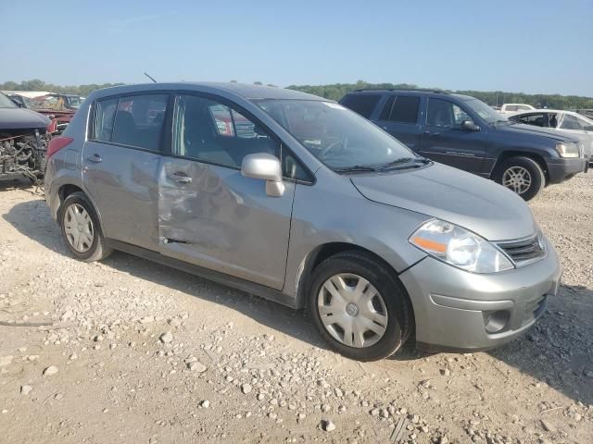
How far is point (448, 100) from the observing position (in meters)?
9.00

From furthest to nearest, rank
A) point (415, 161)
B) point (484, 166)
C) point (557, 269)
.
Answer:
point (484, 166) → point (415, 161) → point (557, 269)

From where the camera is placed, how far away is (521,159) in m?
8.34

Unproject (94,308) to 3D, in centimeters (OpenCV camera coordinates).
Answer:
(-157, 67, 394)

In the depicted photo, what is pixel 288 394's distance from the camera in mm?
2906

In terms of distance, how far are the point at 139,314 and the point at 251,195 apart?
1300 mm

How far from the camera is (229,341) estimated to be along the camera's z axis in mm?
3475

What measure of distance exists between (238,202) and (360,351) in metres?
1.30

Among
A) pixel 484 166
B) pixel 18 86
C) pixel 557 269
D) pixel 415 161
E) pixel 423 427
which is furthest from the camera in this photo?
pixel 18 86

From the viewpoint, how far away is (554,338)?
11.8ft

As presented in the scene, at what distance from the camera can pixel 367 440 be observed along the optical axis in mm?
2557

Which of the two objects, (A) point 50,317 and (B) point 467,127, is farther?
(B) point 467,127

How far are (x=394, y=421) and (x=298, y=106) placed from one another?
239 cm

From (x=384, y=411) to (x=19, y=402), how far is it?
1.98m

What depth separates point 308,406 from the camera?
9.20 feet

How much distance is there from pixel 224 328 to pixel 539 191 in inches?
258

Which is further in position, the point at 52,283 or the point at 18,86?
the point at 18,86

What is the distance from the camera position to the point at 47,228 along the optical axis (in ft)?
19.9

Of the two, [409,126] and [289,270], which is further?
[409,126]

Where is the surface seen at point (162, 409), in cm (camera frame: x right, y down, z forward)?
(-72, 101, 274)

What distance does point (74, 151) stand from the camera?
187 inches

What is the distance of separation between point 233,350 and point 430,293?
1.35 meters

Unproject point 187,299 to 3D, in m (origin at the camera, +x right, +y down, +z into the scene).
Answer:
(-0.88, 0.63, 4.12)
